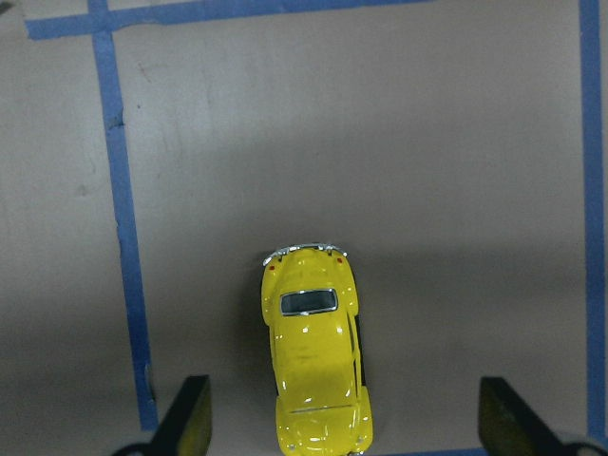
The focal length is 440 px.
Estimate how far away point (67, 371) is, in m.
0.235
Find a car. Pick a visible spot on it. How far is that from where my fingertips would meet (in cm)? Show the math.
Where the fingertips would meet: at (340, 387), depth ≈ 16.0 cm
Car: at (309, 292), depth ≈ 19.7 cm
Ahead = object depth - fingertip depth = 19.7 - 16.0 = 3.7 cm
Right of the fingertips ≈ -1.1 cm
Down from the fingertips ≈ -2.9 cm
Total distance = √(ahead² + right² + down²) = √(3.7² + (-1.1)² + (-2.9)²) = 4.8 cm
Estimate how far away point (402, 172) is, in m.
0.220
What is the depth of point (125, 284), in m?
0.230
